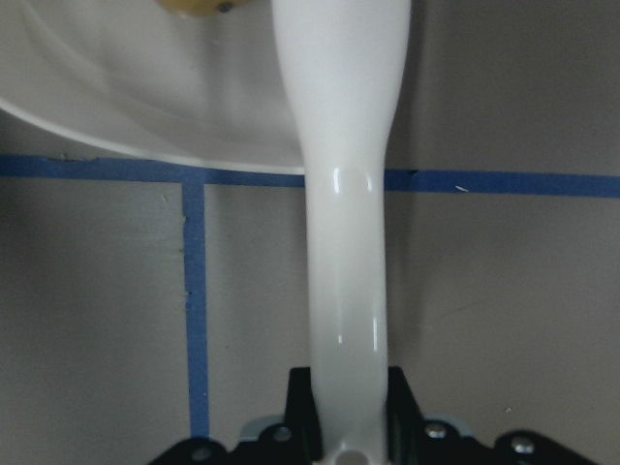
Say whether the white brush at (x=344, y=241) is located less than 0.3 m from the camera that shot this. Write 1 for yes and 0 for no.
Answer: 1
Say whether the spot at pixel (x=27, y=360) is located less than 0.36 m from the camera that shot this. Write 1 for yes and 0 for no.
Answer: 1
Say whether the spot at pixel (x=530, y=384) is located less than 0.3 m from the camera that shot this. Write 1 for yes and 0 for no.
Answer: 1
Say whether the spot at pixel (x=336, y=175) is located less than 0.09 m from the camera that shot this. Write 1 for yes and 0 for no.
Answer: 0
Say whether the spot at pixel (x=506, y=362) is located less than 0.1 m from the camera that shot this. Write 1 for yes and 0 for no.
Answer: 0
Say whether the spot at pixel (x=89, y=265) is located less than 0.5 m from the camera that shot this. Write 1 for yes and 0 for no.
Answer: 1
